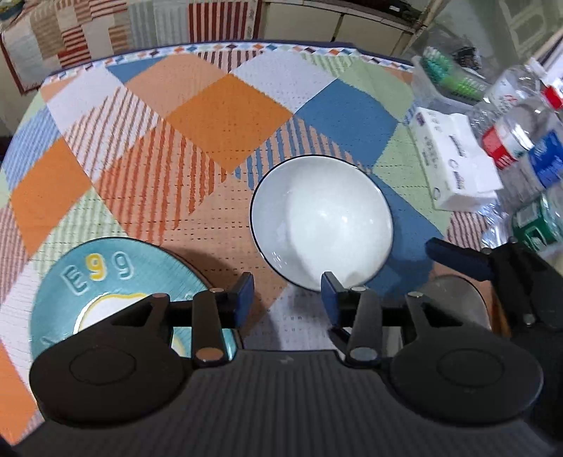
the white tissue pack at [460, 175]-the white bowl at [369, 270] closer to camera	white bowl
